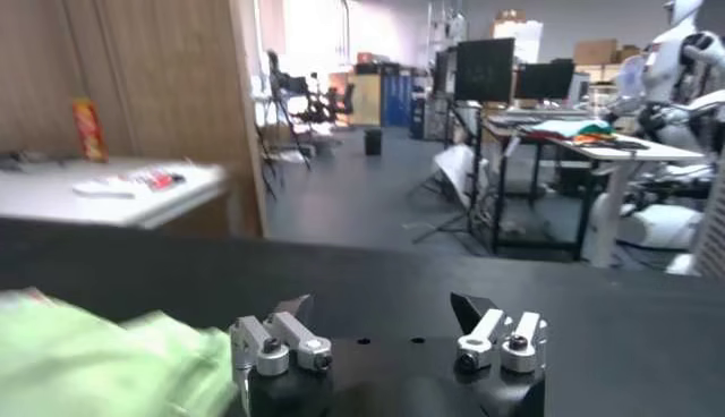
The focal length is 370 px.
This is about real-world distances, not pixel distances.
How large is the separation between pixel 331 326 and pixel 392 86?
6.83 metres

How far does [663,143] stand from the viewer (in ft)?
7.02

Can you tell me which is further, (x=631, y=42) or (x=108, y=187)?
(x=631, y=42)

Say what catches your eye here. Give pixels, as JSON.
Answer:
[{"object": "green T-shirt", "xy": [103, 358]}]

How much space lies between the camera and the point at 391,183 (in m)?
3.87

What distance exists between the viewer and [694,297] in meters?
0.48

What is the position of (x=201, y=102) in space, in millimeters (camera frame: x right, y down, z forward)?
(-619, -420, 1396)

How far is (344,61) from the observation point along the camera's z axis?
6.48 m

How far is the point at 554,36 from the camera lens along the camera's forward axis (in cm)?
574.3

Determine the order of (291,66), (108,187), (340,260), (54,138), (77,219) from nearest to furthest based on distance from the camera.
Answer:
1. (340,260)
2. (77,219)
3. (108,187)
4. (54,138)
5. (291,66)

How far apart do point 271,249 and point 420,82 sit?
669.5cm

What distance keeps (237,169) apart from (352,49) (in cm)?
593.9

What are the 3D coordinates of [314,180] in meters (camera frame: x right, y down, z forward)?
(-0.549, -0.360, 4.002)

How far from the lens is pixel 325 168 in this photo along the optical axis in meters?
4.48

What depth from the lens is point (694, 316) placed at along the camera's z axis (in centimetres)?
44.3

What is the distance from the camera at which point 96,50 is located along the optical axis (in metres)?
1.37

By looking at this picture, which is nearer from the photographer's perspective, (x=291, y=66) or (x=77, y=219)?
(x=77, y=219)

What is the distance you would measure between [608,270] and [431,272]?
0.27 metres
